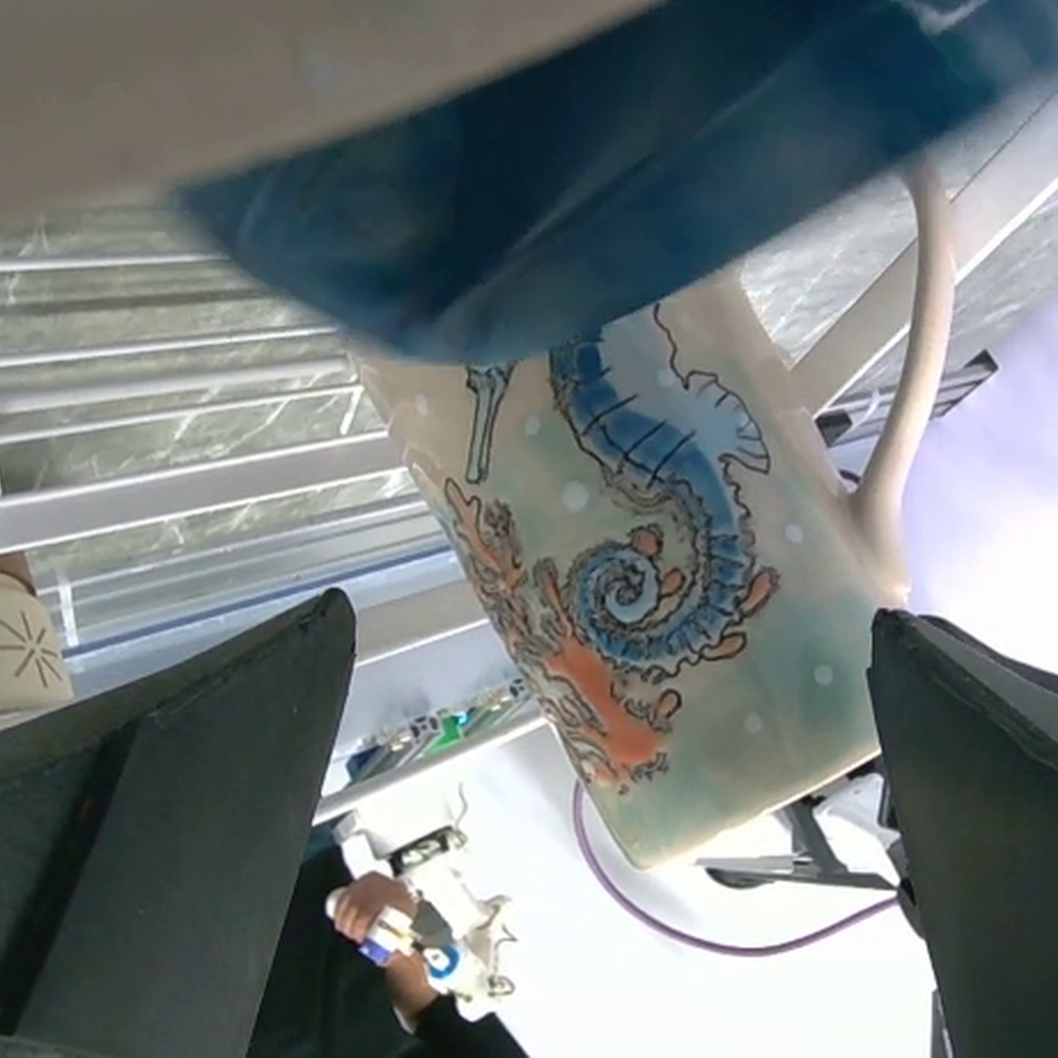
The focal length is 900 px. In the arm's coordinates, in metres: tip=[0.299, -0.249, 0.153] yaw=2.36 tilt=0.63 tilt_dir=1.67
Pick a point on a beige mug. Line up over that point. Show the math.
Beige mug: pixel (675, 563)
Where the gripper would land: (290, 19)
Gap right in the picture: about 0.016 m
Gap up in the picture: about -0.011 m
Picture right, in the arm's axes = (cos(yaw), sin(yaw)) = (cos(2.36), sin(2.36)) = (-0.710, 0.704)
Picture up, in the arm's axes = (-sin(yaw), cos(yaw)) = (-0.704, -0.710)
Move = gap right * picture right + gap up * picture up = 0.016 * (-0.710, 0.704) + (-0.011) * (-0.704, -0.710) = (-0.004, 0.019) m
Goal = tip + move = (0.299, -0.249) + (-0.004, 0.019) = (0.295, -0.230) m
Length of the move = sqrt((-0.004)^2 + 0.019^2) = 0.019 m
Already lined up (within 0.02 m)? 0.019 < 0.02, so yes
